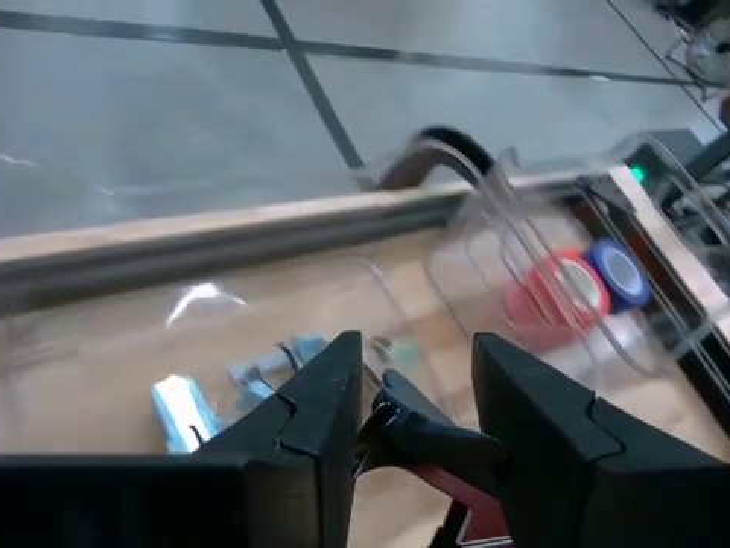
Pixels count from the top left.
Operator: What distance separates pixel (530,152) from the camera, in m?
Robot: It's 2.266 m away.
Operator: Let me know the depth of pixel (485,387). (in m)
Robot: 0.093 m, roughly.
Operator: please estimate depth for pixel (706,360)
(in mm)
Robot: It's roughly 465 mm from the lens.
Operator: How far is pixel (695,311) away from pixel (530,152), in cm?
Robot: Just about 191.6 cm.
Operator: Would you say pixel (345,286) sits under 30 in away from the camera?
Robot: yes
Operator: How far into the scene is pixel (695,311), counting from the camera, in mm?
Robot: Looks like 496 mm.
